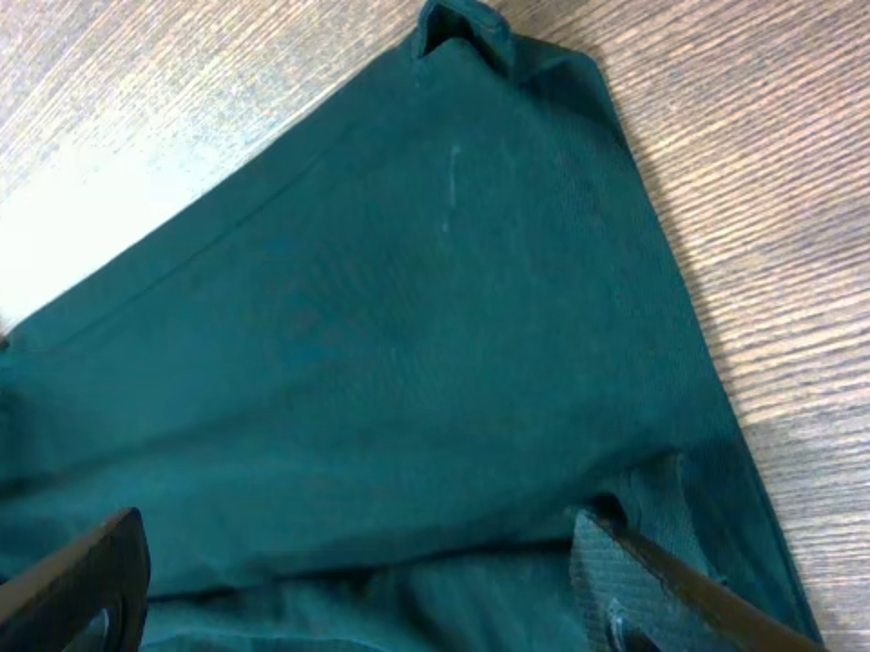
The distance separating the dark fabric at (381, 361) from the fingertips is 147 mm.
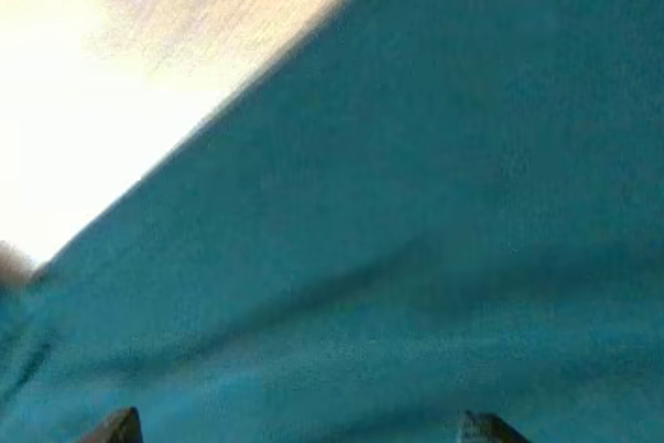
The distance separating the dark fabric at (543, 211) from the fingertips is 149 mm.
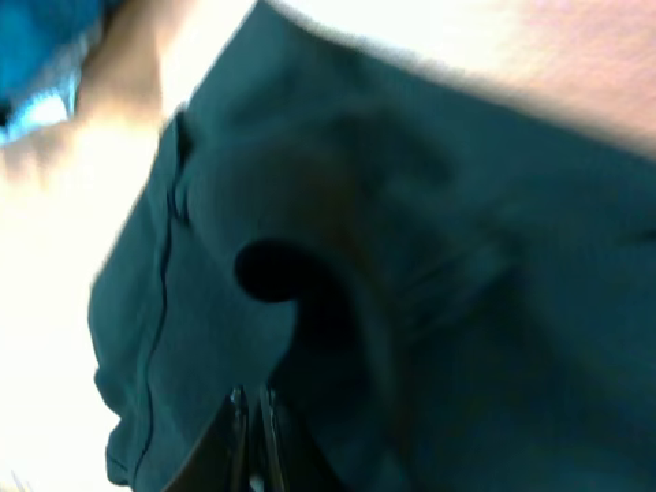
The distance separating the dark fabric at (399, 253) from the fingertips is 79 mm.
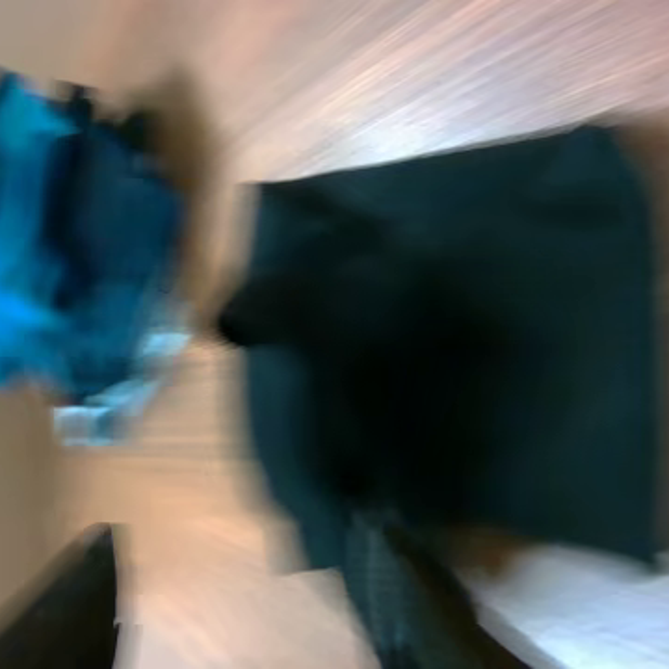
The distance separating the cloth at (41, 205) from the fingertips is 424 mm.
